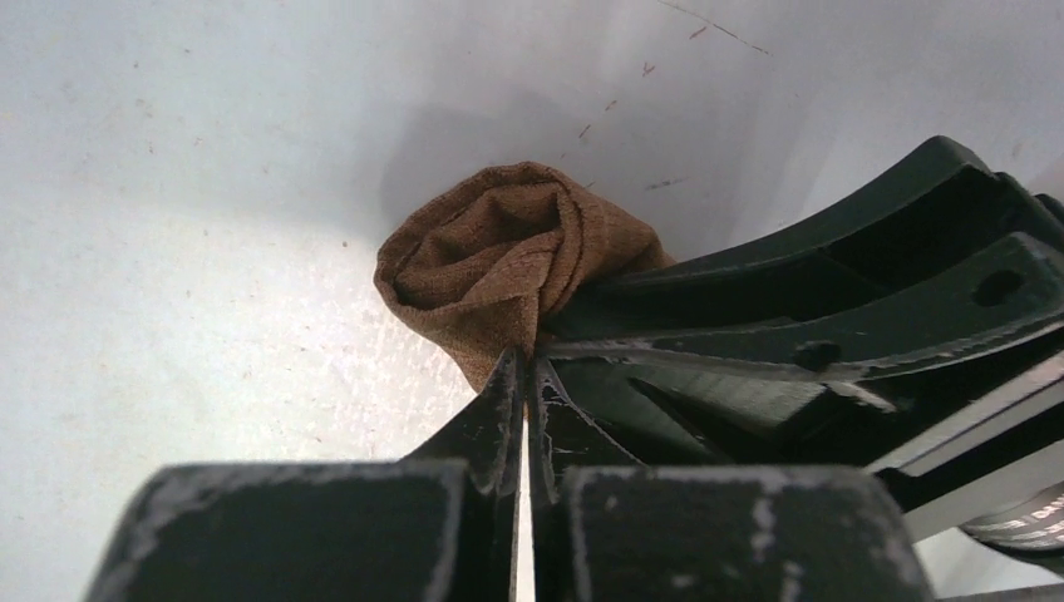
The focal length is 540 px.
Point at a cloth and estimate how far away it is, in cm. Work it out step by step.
Location: (489, 257)
Edges: (409, 325), (602, 198)
Apparent span = √((602 - 409)² + (325 - 198)²) = 231 px
Actual span ≈ 6.3 cm
Depth = focal length · actual span / apparent span = 540 · 6.3 / 231 = 14.7 cm
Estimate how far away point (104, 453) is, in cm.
16.2
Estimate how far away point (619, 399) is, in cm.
14.6
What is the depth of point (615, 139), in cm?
17.1
